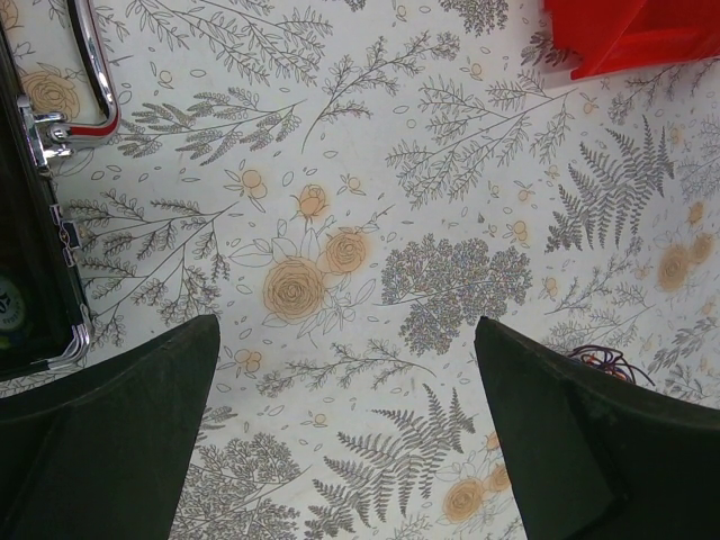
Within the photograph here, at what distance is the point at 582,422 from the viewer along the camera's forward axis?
0.269 feet

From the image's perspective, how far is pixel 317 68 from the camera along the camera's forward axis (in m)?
0.26

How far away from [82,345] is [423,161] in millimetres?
224

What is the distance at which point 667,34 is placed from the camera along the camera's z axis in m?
0.29

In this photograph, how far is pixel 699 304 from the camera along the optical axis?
437mm

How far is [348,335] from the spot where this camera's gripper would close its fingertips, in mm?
149

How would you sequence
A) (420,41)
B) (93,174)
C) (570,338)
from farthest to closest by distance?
(570,338), (420,41), (93,174)

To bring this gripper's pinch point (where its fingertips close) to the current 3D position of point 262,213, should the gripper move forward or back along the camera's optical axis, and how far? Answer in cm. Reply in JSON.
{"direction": "forward", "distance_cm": 11.1}

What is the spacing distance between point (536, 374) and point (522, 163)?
0.851 ft

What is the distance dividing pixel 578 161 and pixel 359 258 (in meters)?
0.20

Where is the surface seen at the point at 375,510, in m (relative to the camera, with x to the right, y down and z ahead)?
(0.018, 0.179, 0.333)

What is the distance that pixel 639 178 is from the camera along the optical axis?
37.3cm

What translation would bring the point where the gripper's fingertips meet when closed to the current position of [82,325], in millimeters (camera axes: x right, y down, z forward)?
(-124, 6, 55)

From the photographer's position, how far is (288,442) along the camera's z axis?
294 mm

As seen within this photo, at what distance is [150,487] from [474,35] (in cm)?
30.9

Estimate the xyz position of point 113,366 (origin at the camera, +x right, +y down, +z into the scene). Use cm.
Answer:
(-5.3, 2.0, 9.7)

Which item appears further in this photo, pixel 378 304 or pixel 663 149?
pixel 663 149

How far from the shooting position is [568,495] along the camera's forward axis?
0.09m

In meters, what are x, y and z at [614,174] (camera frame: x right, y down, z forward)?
(0.218, -0.082, 0.361)

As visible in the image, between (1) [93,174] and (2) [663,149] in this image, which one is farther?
(2) [663,149]

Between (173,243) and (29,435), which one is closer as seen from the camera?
(29,435)

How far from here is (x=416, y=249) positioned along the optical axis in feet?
1.00

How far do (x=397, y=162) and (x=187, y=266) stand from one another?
14.5 cm

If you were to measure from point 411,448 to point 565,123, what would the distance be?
10.76 inches

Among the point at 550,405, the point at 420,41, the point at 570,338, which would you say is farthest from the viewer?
the point at 570,338

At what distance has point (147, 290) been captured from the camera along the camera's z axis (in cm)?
24.5

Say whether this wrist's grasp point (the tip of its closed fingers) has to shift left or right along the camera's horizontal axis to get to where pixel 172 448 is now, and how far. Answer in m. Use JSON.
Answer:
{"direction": "left", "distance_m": 0.045}
